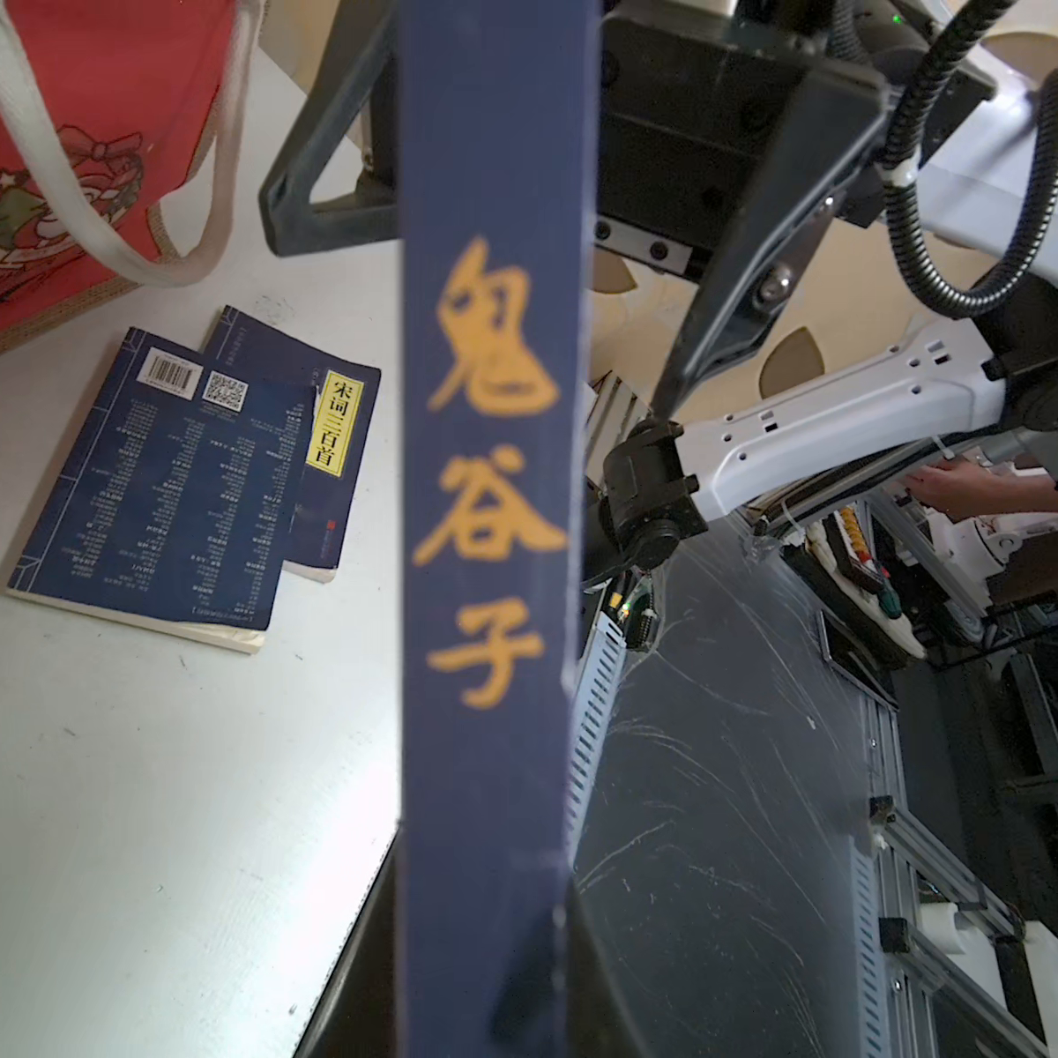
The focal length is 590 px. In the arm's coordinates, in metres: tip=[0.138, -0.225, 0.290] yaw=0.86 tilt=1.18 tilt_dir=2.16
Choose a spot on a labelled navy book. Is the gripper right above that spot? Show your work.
Labelled navy book: at (334, 431)
Spot straight below the gripper: (169, 941)
Error right in the image ~ 0.027 m
Error up in the image ~ 0.309 m
Image right, in the arm's axes = (cos(yaw), sin(yaw)) = (cos(0.86), sin(0.86)) = (0.652, 0.758)
Image up, in the arm's axes = (-sin(yaw), cos(yaw)) = (-0.758, 0.652)
Move = error right * image right + error up * image up = 0.027 * (0.652, 0.758) + 0.309 * (-0.758, 0.652) = (-0.217, 0.222) m
New position = tip + move = (0.138, -0.225) + (-0.217, 0.222) = (-0.079, -0.003) m
Length of the move = sqrt((-0.217)**2 + 0.222**2) = 0.310 m
Lined up (within 0.02 m)? 0.310 >= 0.02, so no
